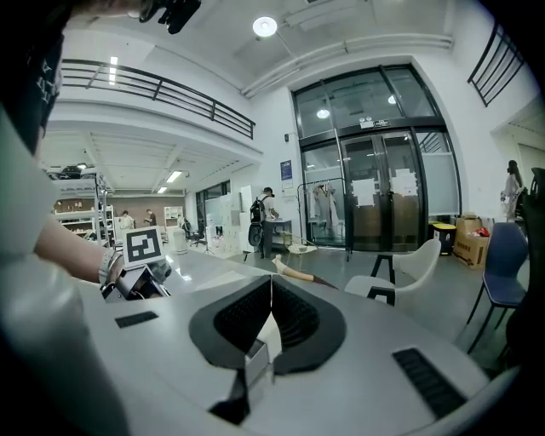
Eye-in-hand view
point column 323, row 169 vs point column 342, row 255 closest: Point column 342, row 255
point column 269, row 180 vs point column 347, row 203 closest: Point column 347, row 203
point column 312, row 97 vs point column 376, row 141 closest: Point column 376, row 141
